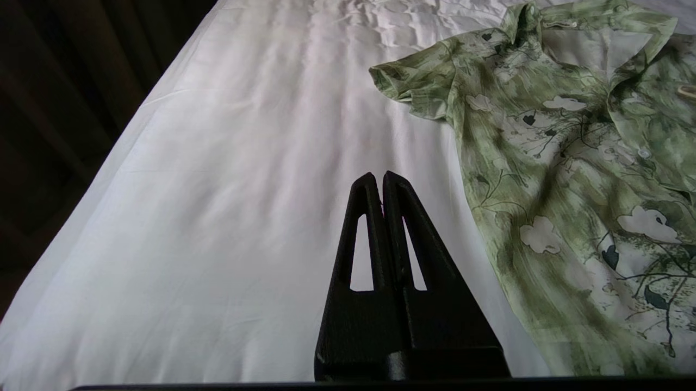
Input: Of pixel column 559, row 265 and pixel column 185, row 99, is the latter farther from the camera? (Y/N)
Output: Y.
Input: Of pixel column 511, row 306 and pixel column 558, row 64, which lies nearer to the camera?
Output: Pixel column 511, row 306.
Input: Give the depth of pixel column 74, row 225 relative to the camera. Report lengths in cm.
Output: About 30.6 centimeters.
Input: depth of pixel column 626, row 197
Report lengths in cm.
Output: About 36.3 centimeters.
Input: Distance of pixel column 225, row 329 from the lens, in cm?
Output: About 26.8 centimeters.
